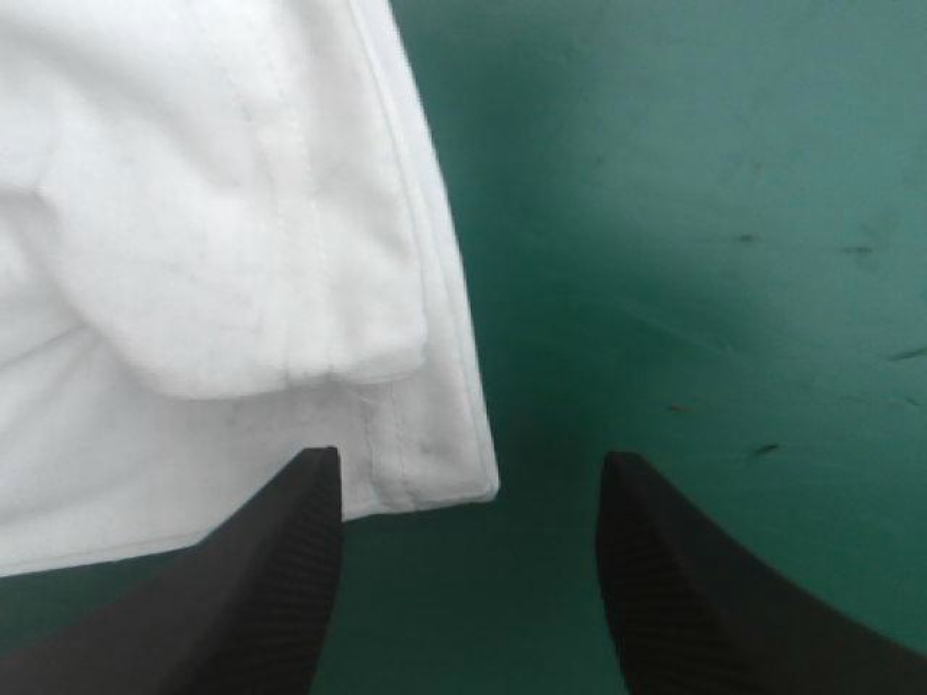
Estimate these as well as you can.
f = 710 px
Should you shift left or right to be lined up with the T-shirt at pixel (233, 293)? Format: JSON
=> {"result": "left"}
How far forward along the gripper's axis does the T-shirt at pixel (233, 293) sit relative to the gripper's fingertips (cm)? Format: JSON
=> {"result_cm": 1.2}
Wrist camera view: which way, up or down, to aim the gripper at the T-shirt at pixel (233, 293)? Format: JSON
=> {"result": "up"}
